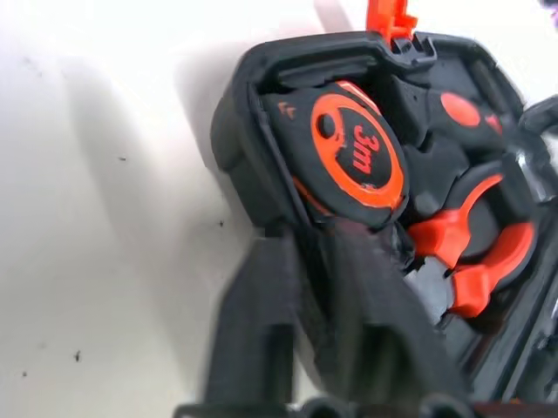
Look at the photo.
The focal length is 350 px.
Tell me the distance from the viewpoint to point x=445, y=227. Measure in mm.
134 mm
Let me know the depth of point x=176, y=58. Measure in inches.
4.9 in
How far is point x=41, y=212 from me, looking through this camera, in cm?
9.0 cm
